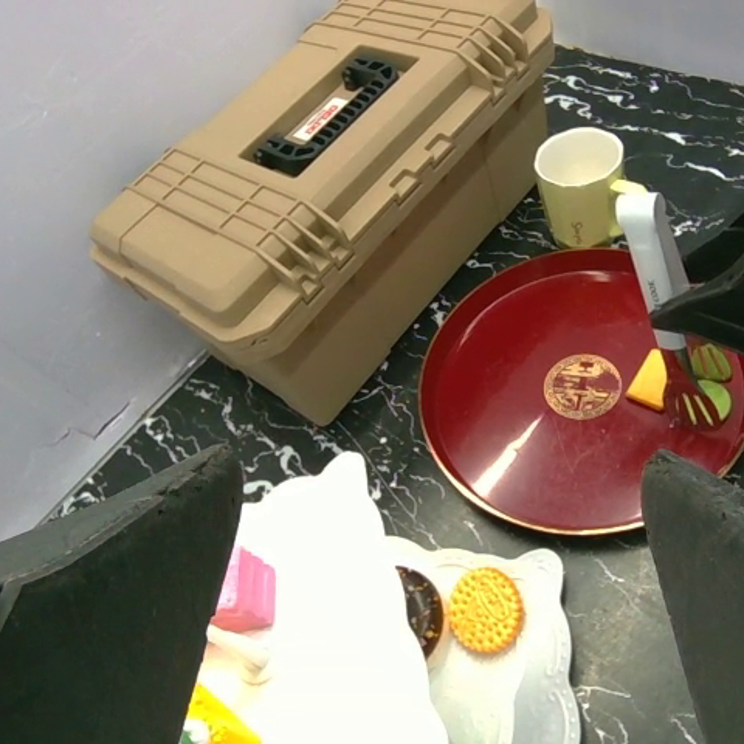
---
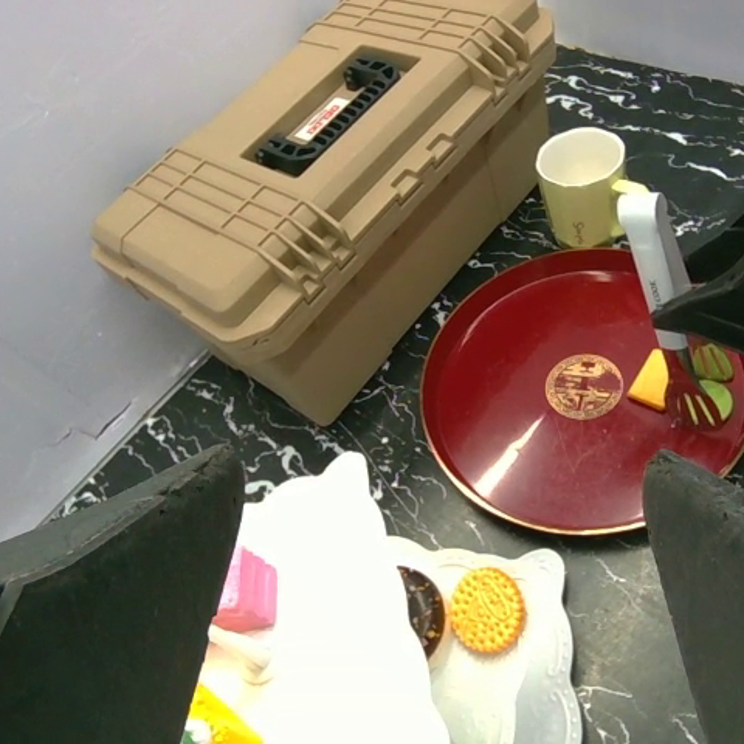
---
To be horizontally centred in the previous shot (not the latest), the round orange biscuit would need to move left.
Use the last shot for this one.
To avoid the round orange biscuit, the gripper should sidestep left.
